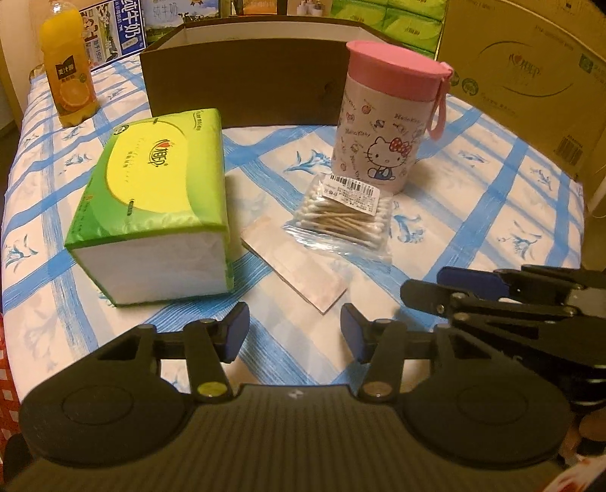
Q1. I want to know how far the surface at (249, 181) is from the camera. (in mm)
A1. The surface at (249, 181) sits about 273 millimeters away.

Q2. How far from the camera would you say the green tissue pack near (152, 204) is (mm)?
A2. Depth: 138 millimeters.

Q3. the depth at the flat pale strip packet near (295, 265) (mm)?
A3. Its depth is about 211 millimeters.

